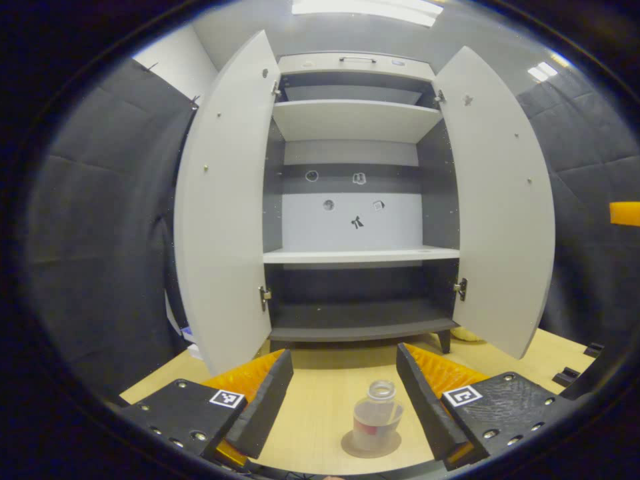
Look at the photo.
(1) Please identify which of the point at (326, 194) and the point at (224, 281) is nearest the camera. Answer in JSON.
Solution: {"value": "point at (224, 281)"}
(2) The point at (177, 199) or the point at (227, 313), which one's closer? Answer in JSON.
Solution: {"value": "point at (177, 199)"}
(3) checking depth order, the point at (352, 221) or the point at (393, 354) nearer the camera? Answer in JSON.
Solution: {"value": "point at (393, 354)"}
(4) What's the range from the camera to the point at (284, 288) (cm)? Answer in JSON.
Solution: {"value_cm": 66.8}
